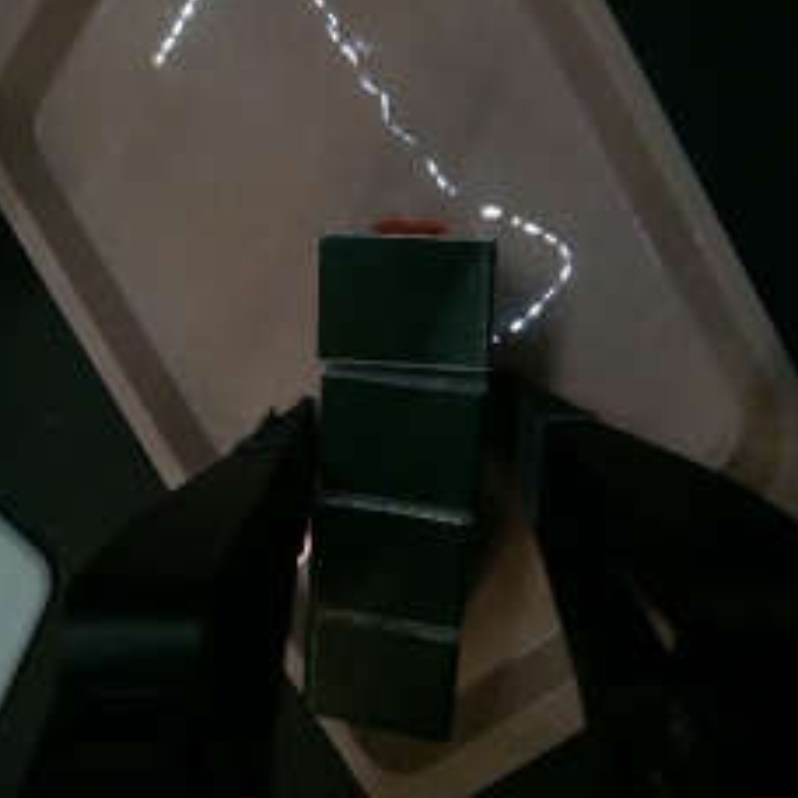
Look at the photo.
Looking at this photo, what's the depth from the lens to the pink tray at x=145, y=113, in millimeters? The depth is 162 millimeters.
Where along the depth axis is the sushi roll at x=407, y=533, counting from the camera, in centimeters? The sushi roll at x=407, y=533 sits about 12 centimeters away.
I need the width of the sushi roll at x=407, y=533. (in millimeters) Around 35 millimeters, I'd say.
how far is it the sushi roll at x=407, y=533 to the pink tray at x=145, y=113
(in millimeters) They're about 120 millimeters apart.
